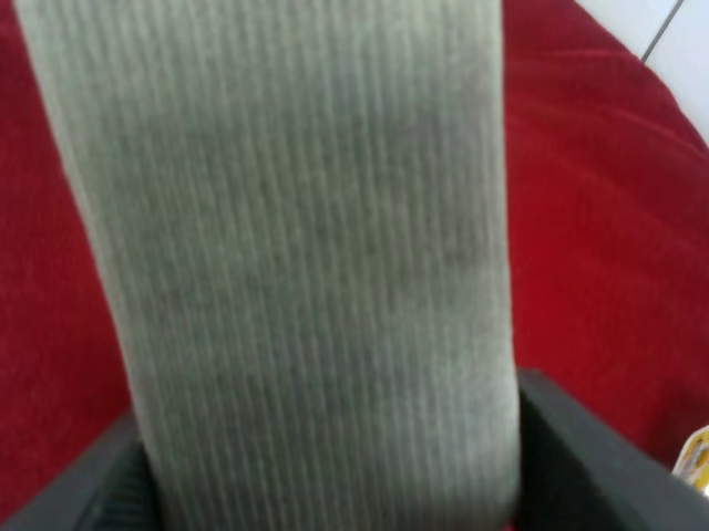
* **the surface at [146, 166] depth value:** 0.07 m
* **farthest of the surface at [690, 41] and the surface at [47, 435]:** the surface at [690, 41]
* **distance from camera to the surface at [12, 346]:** 0.28 m
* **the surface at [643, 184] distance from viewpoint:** 0.37 m
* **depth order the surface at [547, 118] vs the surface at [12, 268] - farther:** the surface at [547, 118]
